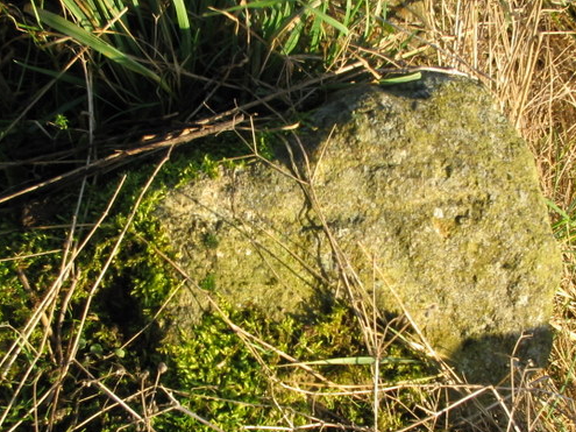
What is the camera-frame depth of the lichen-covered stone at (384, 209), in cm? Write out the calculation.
Opposite edges: (162, 227), (551, 227)
Physical span parallel to the image plane ~ 22.9 cm
Span in the image = 551 - 162 = 389 px
Focal length ~ 860 px
Distance = focal length * physical span / span in the image = 860 * 22.9 / 389 = 50.6 cm
